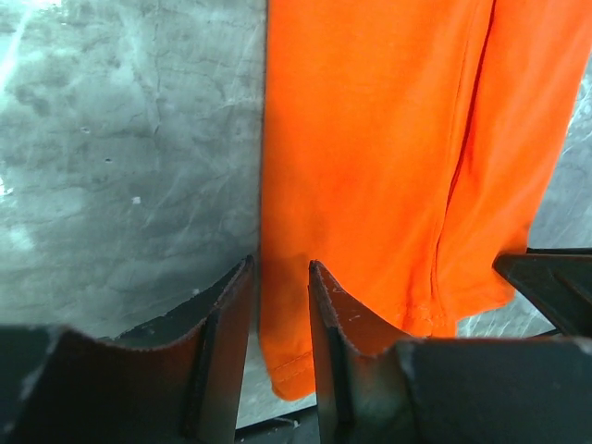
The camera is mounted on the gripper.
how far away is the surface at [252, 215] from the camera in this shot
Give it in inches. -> 5.8
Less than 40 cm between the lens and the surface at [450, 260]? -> yes
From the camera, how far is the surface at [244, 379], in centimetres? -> 17.4
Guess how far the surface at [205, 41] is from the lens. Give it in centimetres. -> 11.7
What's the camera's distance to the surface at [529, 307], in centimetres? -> 32.7
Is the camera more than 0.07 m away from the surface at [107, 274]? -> yes
